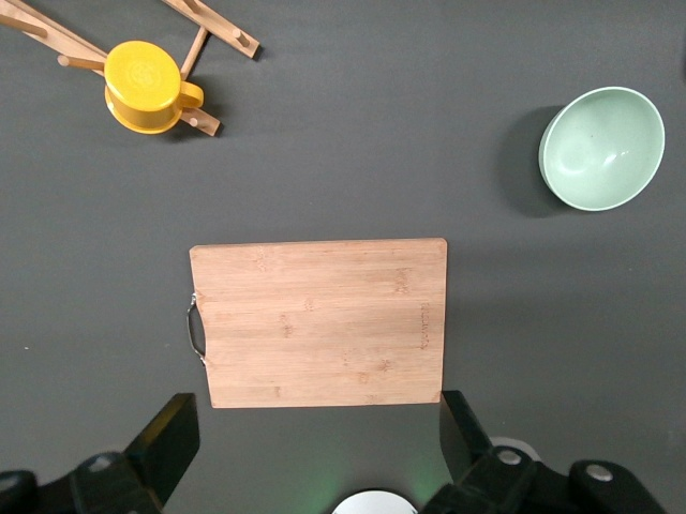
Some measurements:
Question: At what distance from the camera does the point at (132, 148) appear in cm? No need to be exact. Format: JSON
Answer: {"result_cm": 51}

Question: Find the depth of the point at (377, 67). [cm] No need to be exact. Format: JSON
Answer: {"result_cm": 49}

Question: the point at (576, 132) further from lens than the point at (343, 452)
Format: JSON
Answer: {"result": false}

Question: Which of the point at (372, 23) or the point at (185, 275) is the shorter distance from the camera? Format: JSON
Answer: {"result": "point at (372, 23)"}

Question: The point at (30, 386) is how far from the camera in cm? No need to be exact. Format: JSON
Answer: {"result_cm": 60}

